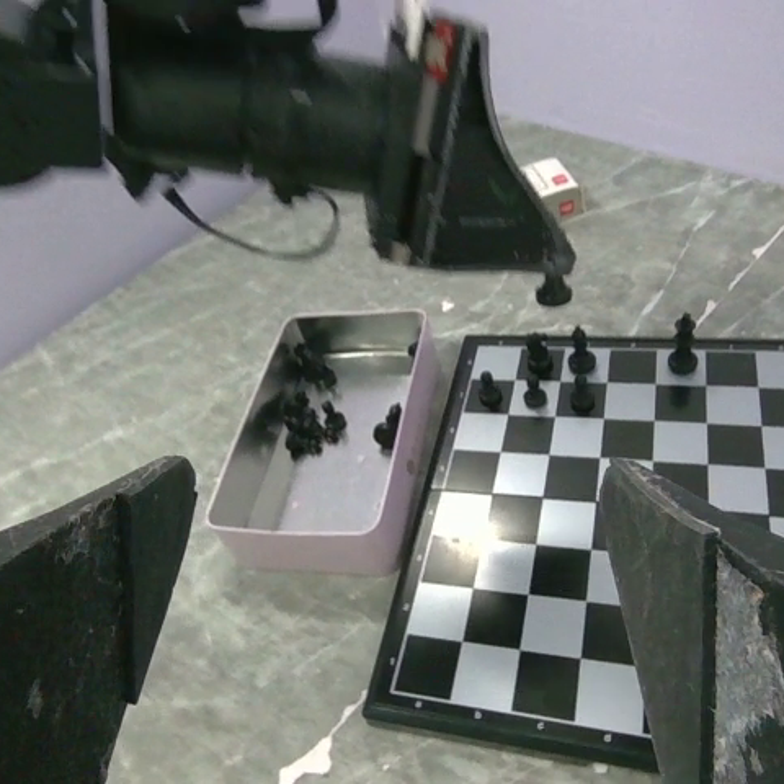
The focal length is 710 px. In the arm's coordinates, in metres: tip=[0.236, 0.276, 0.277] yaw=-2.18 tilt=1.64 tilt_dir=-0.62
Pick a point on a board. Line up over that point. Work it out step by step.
Board: pixel (773, 432)
Where the gripper would land: below the picture
Gap right in the picture: about 0.171 m
Gap up in the picture: about 0.190 m
Picture right, in the arm's axes = (cos(yaw), sin(yaw)) = (cos(-2.18), sin(-2.18)) = (-0.572, -0.820)
Picture up, in the arm's axes = (-sin(yaw), cos(yaw)) = (0.820, -0.572)
Move = gap right * picture right + gap up * picture up = 0.171 * (-0.572, -0.820) + 0.190 * (0.820, -0.572) = (0.058, -0.249) m
Goal = tip + move = (0.236, 0.276) + (0.058, -0.249) = (0.294, 0.027) m
Distance to move = sqrt(0.058^2 + (-0.249)^2) = 0.256 m
Lined up to begin with (within 0.02 m)? 0.256 >= 0.02, so no
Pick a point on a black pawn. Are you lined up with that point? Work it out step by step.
Black pawn: pixel (489, 392)
Where the gripper would land: below the picture
Gap right in the picture: about 0.002 m
Gap up in the picture: about 0.251 m
Picture right, in the arm's axes = (cos(yaw), sin(yaw)) = (cos(-2.18), sin(-2.18)) = (-0.572, -0.820)
Picture up, in the arm's axes = (-sin(yaw), cos(yaw)) = (0.820, -0.572)
Move = gap right * picture right + gap up * picture up = 0.002 * (-0.572, -0.820) + 0.251 * (0.820, -0.572) = (0.205, -0.145) m
Goal = tip + move = (0.236, 0.276) + (0.205, -0.145) = (0.441, 0.131) m
Distance to move = sqrt(0.205^2 + (-0.145)^2) = 0.251 m
Lined up (within 0.02 m)? 0.251 >= 0.02, so no
